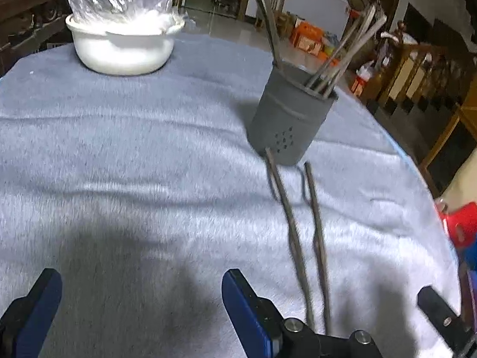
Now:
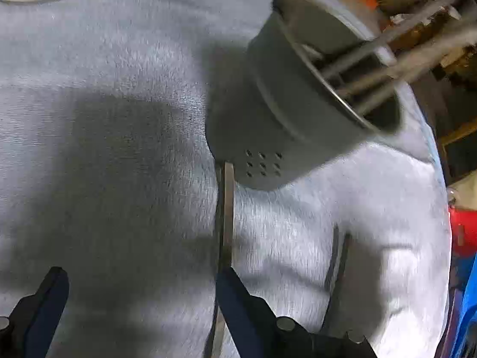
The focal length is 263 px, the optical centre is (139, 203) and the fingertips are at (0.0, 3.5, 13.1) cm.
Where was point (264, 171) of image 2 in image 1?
[285, 144]
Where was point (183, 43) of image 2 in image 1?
[223, 101]
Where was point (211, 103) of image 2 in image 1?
[248, 127]
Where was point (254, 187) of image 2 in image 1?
[281, 162]
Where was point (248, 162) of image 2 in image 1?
[276, 141]
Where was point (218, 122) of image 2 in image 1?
[255, 130]
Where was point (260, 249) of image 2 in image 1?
[295, 192]
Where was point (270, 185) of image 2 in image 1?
[289, 156]
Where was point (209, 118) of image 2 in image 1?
[249, 133]
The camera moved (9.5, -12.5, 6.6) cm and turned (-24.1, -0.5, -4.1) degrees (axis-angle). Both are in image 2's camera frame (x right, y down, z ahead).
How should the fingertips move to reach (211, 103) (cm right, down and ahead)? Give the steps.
Same point in image 1: (248, 127)
Lens distortion: large, but it has little effect on this depth
Without the rotation = (248, 127) rotated by (24.1, 0.5, 4.1) degrees = (289, -8)
Shift in y = -8 - 103 = -111 px
Pixels from centre = -8 - 203 = -211 px
Depth = (focal length * move down - pixels from centre * move ahead) / shift = (263 * (-12.5) - (-211) * 6.6) / (-111) = (-3287.5 - (-1392.6)) / (-111) = -1894.9 / (-111) = 17.1 cm
Right of the camera ~ 5.0 cm
Down from the camera ~ -7.1 cm
From the fingertips = (right, down, depth) - fingertips = (5.0, -7.1, 17.1) - (0.0, 3.5, 13.1) = (5.0, -10.6, 4.0) cm
Between the fingers? no
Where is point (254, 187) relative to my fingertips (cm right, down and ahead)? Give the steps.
Same point in image 1: (281, 162)
Lens distortion: large, but it has little effect on this depth
Without the rotation = (281, 162) rotated by (24.1, 0.5, 4.1) degrees = (316, 45)
Shift in y = 45 - 187 = -142 px
Pixels from centre = 45 - 203 = -158 px
Depth = (focal length * move down - pixels from centre * move ahead) / shift = (263 * (-12.5) - (-158) * 6.6) / (-142) = (-3287.5 - (-1042.8)) / (-142) = -2244.7 / (-142) = 15.8 cm
Right of the camera ~ 7.4 cm
Down from the camera ~ -1.0 cm
From the fingertips = (right, down, depth) - fingertips = (7.4, -1.0, 15.8) - (0.0, 3.5, 13.1) = (7.4, -4.5, 2.7) cm
Between the fingers? no
